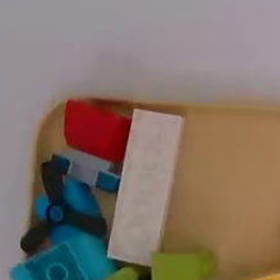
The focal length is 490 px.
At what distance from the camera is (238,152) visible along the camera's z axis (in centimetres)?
31.2

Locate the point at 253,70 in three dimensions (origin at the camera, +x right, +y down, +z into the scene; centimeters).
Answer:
(7.3, -4.5, 31.7)

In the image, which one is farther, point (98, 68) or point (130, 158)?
point (98, 68)

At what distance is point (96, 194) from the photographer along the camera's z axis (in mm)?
341

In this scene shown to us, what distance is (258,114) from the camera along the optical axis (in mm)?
310

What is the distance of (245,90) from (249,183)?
60mm

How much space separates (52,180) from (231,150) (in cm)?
11.9

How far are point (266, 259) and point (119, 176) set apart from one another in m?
0.110

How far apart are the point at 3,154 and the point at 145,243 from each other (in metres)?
0.129

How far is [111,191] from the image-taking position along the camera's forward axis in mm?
333

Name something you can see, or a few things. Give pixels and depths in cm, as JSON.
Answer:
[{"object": "long white block", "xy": [145, 189], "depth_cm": 31.7}]

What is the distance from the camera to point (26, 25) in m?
0.380

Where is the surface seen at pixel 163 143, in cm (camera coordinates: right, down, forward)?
(1.5, 0.2, 31.7)

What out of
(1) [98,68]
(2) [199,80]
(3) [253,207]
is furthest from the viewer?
(1) [98,68]

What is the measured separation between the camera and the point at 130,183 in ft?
1.051

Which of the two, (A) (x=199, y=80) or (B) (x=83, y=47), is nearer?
(A) (x=199, y=80)

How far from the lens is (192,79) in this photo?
33.1 cm

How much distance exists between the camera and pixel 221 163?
1.034ft
